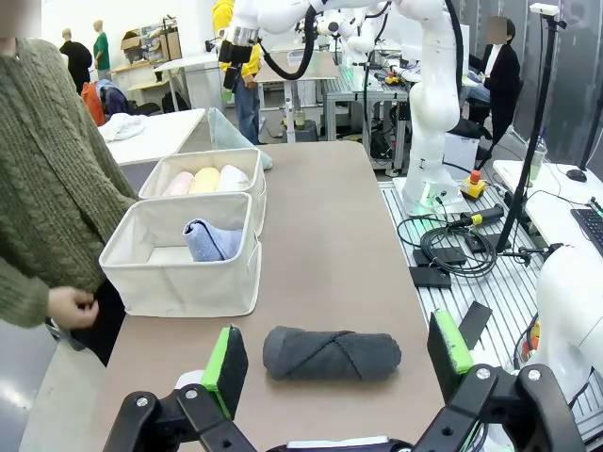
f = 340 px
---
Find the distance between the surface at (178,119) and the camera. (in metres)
1.637
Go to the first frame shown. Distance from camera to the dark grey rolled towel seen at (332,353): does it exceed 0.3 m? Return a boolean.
true
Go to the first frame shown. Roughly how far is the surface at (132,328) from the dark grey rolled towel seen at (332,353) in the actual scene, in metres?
0.399
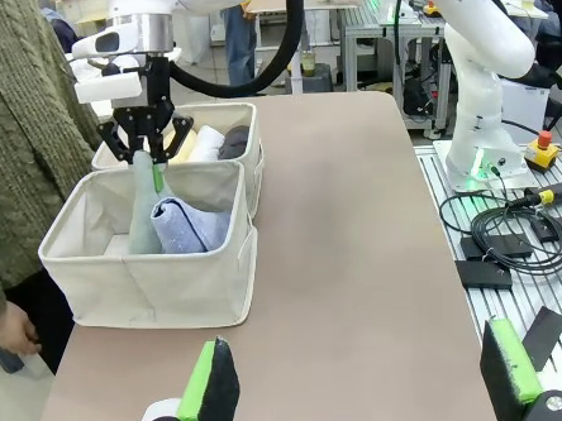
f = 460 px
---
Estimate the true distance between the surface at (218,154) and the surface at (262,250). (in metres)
0.232
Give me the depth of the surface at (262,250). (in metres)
0.755
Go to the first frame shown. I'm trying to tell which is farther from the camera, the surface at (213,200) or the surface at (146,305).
surface at (213,200)
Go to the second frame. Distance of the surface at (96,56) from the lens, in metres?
0.497
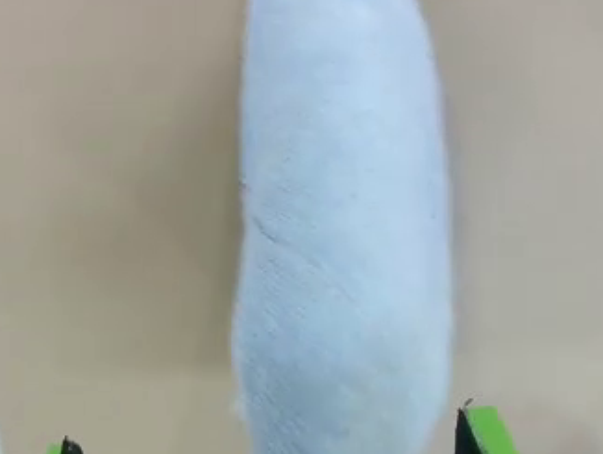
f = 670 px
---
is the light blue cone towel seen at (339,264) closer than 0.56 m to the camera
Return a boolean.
true
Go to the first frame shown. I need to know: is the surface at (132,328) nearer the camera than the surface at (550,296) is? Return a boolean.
false
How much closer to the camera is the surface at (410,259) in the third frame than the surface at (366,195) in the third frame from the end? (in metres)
0.688
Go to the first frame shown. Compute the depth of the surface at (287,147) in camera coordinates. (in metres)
1.200
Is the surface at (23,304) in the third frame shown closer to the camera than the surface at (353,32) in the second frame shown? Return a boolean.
true
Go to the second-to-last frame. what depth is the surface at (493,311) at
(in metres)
0.777
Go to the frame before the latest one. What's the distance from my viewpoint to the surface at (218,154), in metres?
0.878
